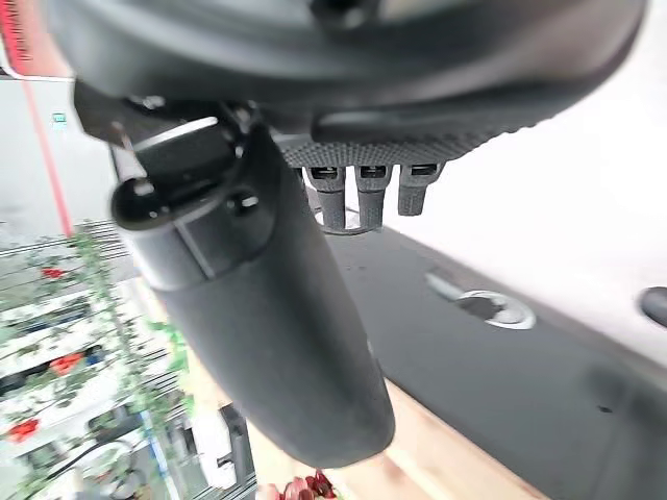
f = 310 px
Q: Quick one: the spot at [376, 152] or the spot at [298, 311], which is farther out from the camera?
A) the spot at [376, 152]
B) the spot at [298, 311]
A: A
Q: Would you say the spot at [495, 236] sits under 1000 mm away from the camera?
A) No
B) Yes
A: B
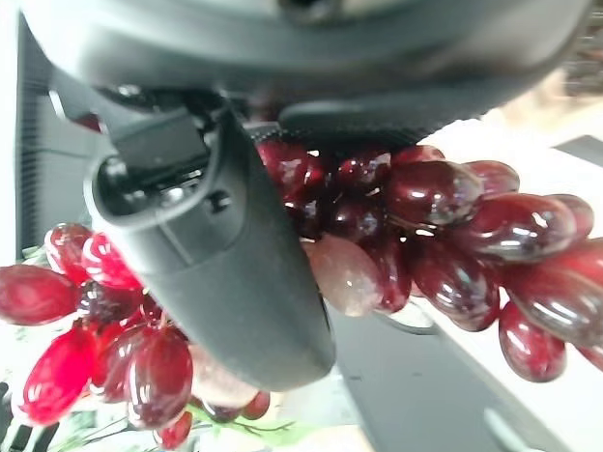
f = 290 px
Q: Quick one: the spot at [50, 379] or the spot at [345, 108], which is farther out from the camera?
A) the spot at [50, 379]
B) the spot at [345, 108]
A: A
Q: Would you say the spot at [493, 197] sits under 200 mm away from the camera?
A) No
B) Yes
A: B
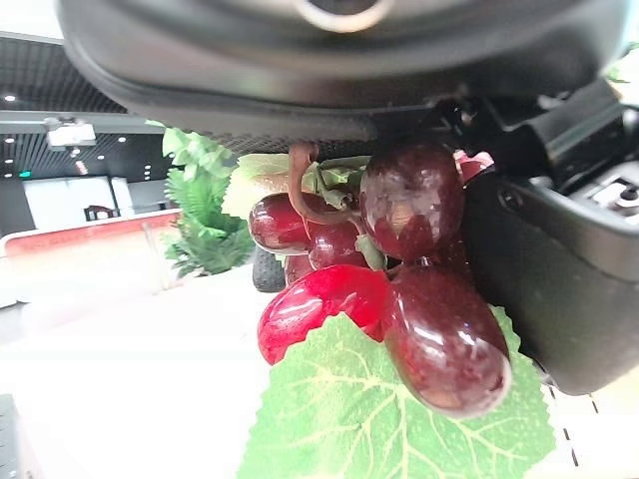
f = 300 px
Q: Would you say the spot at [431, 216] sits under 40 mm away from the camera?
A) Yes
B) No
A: B
